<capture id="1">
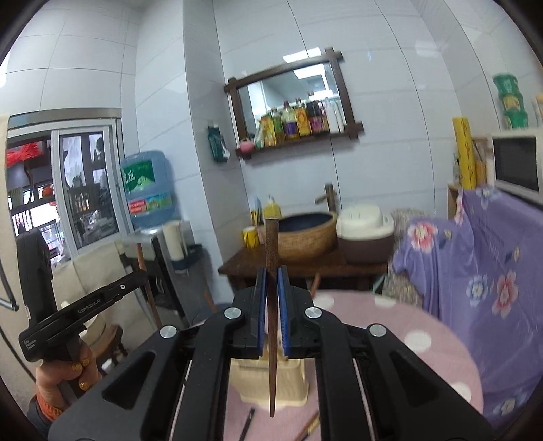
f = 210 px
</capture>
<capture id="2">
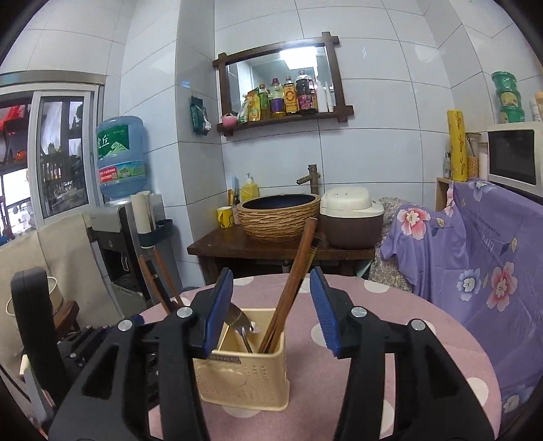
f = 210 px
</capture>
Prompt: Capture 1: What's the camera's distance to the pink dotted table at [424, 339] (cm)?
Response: 31.9 cm

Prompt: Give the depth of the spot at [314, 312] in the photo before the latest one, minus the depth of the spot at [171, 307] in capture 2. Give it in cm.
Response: -14.0 cm

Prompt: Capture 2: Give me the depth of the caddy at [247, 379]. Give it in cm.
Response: 17.8 cm

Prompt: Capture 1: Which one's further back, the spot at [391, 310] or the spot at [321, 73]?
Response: the spot at [321, 73]

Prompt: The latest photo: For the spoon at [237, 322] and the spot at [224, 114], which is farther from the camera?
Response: the spot at [224, 114]

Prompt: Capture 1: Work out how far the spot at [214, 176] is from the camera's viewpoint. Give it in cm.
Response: 107.9 cm

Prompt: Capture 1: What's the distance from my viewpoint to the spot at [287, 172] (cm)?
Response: 123.6 cm

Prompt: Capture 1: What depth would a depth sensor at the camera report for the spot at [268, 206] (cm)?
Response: 127.1 cm

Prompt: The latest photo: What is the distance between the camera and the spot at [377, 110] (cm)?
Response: 91.3 cm

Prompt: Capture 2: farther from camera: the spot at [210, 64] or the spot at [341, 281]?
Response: the spot at [210, 64]

